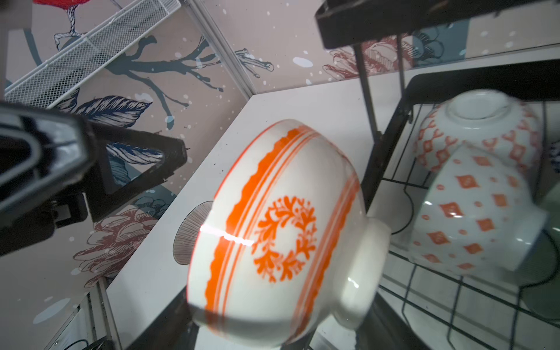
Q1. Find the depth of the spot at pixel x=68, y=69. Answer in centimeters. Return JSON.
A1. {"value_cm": 41.4}

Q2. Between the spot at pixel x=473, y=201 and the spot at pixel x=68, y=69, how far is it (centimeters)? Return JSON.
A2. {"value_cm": 68.1}

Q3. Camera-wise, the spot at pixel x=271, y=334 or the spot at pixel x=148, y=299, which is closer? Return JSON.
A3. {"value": "spot at pixel x=271, y=334"}

